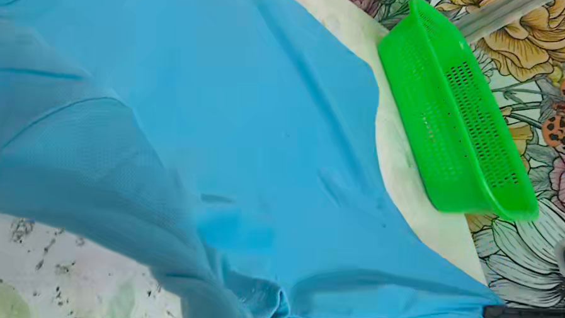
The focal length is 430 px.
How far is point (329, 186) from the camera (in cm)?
46.8
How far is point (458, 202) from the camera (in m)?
0.64
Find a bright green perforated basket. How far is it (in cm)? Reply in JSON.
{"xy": [454, 118], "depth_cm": 63.8}
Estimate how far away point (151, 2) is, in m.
0.38
